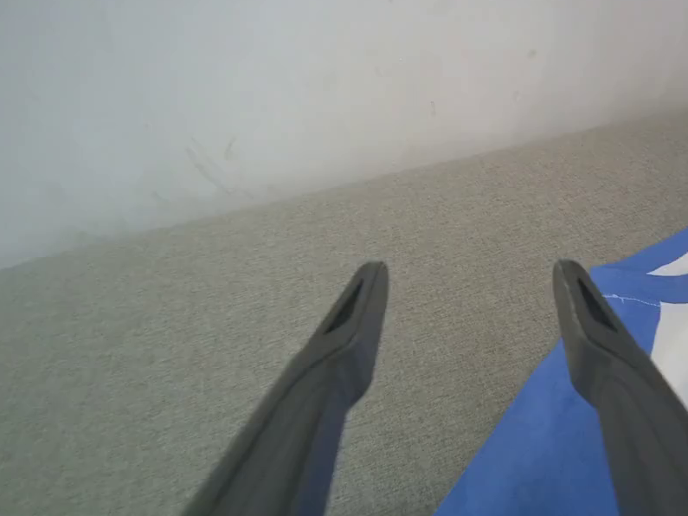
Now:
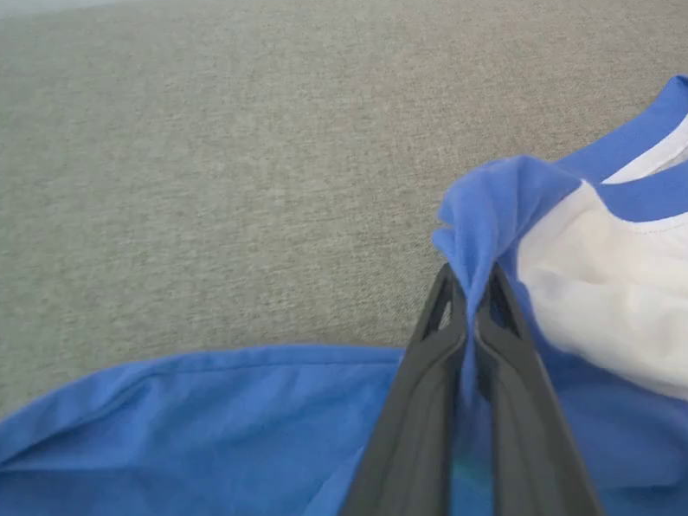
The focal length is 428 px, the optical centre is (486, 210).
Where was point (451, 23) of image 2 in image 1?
[433, 228]
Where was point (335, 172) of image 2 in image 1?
hidden
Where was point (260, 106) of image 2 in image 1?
[299, 329]
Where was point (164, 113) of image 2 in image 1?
[229, 345]
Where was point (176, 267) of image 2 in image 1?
hidden
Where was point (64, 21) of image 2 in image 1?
[133, 262]
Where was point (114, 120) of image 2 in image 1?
[192, 356]
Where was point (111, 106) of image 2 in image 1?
[187, 343]
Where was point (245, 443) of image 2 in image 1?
out of view
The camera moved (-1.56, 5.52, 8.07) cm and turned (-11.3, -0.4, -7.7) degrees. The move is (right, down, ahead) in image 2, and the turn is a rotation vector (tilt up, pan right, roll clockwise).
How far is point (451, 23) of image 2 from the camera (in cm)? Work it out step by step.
Same point in image 1: (433, 228)
Lens distortion: small
Corrected for the turn = (433, 228) rotated by (11.3, 0.4, 7.7) degrees = (439, 136)
Parallax in y = 136 - 23 = 113 px
Pixels from centre = 136 - 210 = -74 px
Depth = (focal length · move down - pixels from centre · move ahead) / parallax = (428 · 5.52 - (-74) · 8.07) / 113 = (2362.56 - (-597.18)) / 113 = 2959.74 / 113 = 26.2 cm
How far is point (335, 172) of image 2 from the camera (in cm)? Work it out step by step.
Same point in image 1: hidden, so can't triangulate
Depth by eye ≈ 18.1 cm
